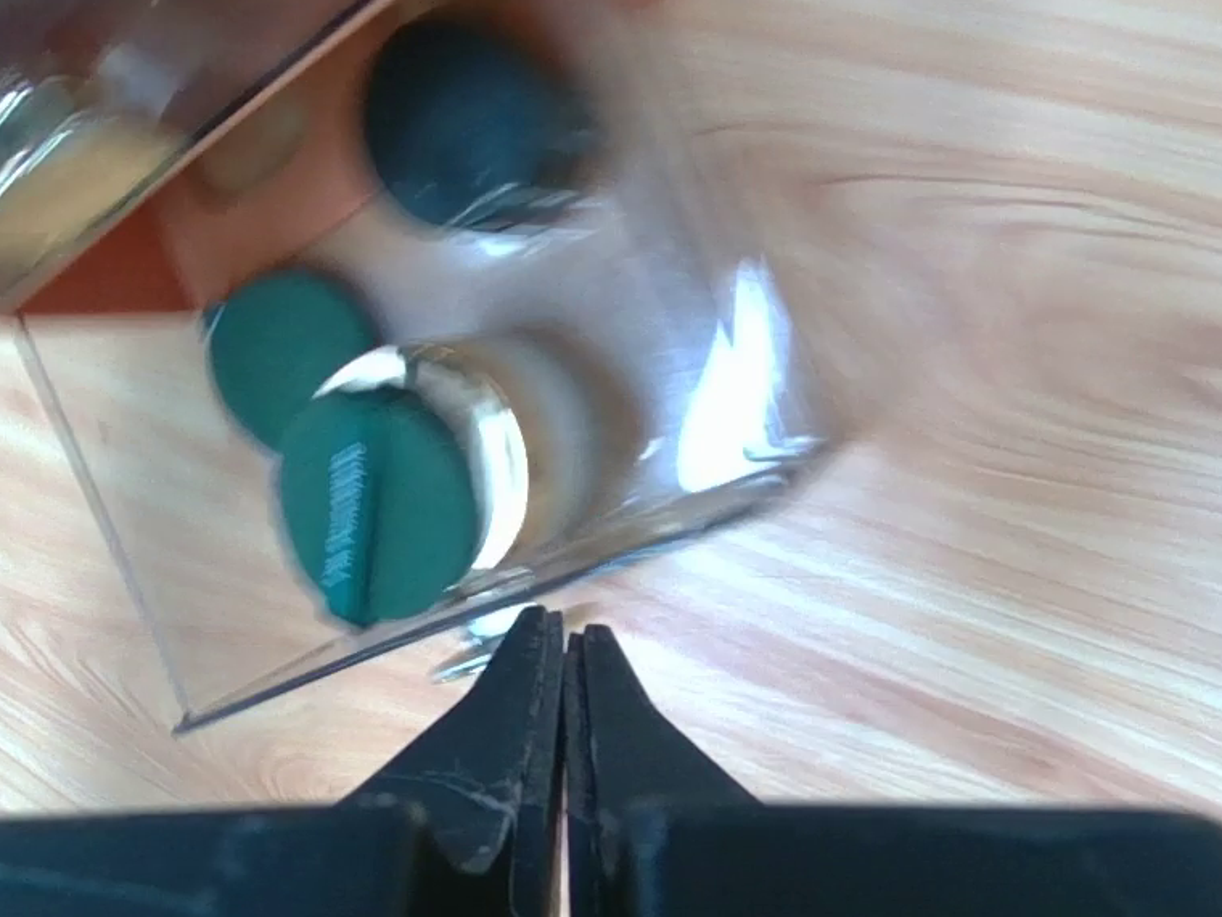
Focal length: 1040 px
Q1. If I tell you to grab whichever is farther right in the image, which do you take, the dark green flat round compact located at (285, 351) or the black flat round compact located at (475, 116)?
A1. the black flat round compact

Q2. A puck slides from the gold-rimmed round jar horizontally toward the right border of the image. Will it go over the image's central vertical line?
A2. yes

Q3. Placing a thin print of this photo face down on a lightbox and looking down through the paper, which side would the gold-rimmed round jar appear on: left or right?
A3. right

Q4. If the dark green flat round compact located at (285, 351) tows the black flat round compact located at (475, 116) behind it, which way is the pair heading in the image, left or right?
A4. left

